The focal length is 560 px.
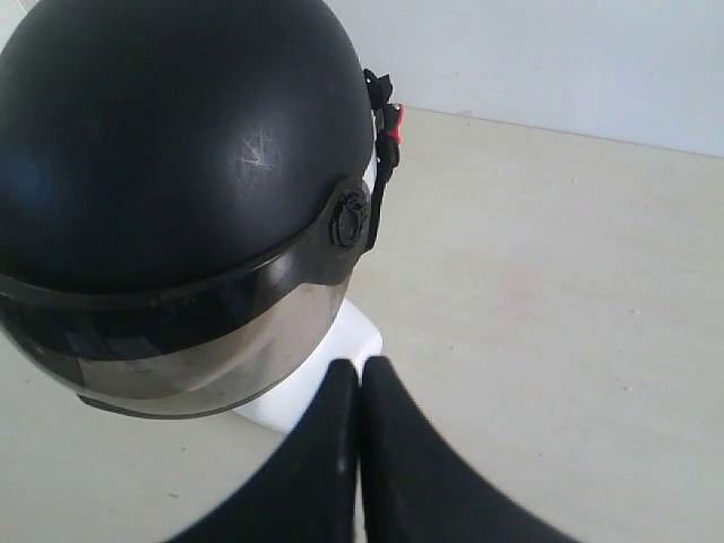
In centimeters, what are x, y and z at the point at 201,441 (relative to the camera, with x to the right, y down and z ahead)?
(-15.1, 18.6, 53.4)

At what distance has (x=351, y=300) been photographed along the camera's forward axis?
0.617m

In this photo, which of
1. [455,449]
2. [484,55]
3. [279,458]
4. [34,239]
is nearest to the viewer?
[279,458]

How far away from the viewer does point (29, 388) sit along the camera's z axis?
59.5 centimetres

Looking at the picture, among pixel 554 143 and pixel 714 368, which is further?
pixel 554 143

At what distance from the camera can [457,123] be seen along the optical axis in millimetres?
779

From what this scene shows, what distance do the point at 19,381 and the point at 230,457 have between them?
0.260 meters

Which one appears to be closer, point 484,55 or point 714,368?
point 714,368

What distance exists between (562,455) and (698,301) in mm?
219

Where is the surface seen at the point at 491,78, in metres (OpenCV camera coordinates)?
(0.167, -0.215, 0.719)

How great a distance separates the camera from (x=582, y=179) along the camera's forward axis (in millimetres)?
684

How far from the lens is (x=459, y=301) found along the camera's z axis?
59.8cm

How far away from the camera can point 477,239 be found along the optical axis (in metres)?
0.648

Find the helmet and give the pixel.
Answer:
[170,136]

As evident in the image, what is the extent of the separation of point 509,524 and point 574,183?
674 mm

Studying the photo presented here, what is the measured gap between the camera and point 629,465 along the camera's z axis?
1.563 feet

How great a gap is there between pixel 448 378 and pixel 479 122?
1.266ft

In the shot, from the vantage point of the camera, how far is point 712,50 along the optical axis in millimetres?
579
